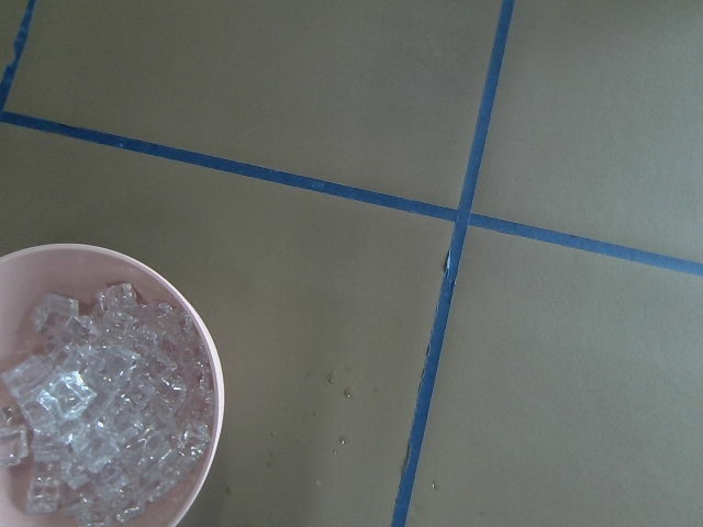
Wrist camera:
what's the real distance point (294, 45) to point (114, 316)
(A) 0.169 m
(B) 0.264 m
B
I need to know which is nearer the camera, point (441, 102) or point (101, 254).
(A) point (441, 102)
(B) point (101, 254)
B
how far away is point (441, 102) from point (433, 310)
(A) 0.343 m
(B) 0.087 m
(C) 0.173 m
C
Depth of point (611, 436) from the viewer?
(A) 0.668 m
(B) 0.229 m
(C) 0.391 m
C
